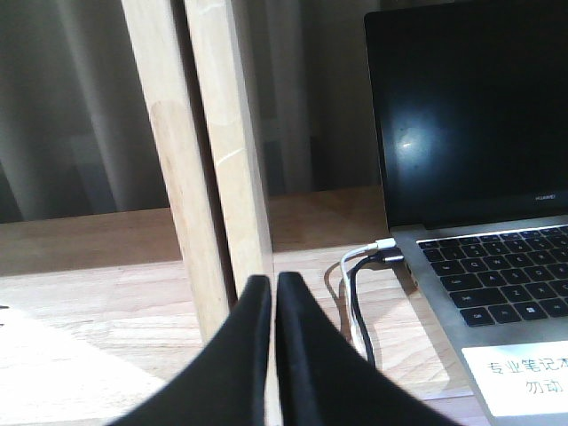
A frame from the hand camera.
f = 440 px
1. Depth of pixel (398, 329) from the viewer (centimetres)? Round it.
About 32 centimeters.
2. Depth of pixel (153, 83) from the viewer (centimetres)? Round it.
About 19 centimeters.
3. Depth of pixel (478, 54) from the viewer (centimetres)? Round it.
About 42 centimeters.
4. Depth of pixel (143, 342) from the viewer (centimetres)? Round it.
About 34 centimeters.
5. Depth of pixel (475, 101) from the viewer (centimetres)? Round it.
About 43 centimeters.
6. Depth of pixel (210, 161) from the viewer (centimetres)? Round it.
About 22 centimeters.
